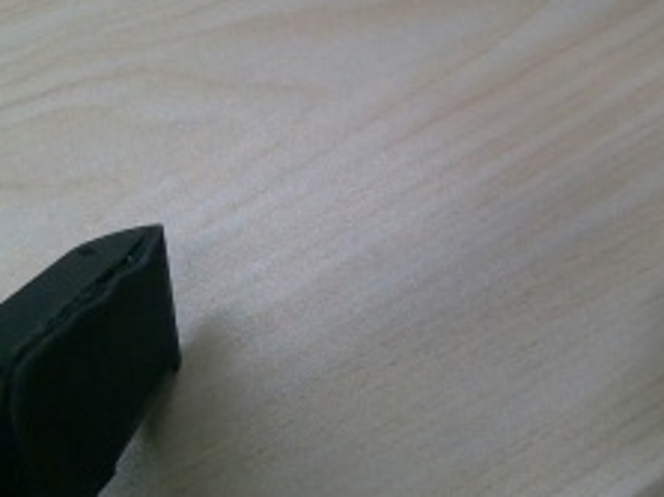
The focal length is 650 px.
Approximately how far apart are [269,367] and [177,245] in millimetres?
27

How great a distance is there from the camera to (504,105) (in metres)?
0.12

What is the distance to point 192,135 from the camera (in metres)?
0.12

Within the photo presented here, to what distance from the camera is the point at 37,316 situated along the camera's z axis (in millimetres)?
71

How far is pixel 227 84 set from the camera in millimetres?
126

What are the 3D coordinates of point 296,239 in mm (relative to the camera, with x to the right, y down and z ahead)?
(-6, -2, 111)

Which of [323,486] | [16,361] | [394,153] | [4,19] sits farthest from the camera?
[4,19]

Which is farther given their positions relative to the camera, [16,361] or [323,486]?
[323,486]

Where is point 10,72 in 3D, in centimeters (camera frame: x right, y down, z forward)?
(-6.2, -3.5, 13.3)

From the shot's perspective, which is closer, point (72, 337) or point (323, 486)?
point (72, 337)

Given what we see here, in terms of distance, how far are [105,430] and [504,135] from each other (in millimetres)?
80

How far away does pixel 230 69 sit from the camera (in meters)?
0.13

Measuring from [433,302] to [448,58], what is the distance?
51 millimetres

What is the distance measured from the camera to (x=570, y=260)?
10.3 cm

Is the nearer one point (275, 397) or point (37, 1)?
point (275, 397)

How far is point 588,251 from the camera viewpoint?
0.10 meters

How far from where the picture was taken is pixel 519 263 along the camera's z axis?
104mm

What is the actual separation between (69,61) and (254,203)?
0.05m

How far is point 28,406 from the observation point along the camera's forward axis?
65mm

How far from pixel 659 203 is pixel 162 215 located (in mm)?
86

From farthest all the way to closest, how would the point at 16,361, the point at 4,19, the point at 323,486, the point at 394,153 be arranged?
the point at 4,19 > the point at 394,153 > the point at 323,486 > the point at 16,361

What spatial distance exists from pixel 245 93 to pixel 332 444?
67 mm

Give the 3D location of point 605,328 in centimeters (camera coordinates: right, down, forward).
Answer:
(4.3, 1.3, 9.8)
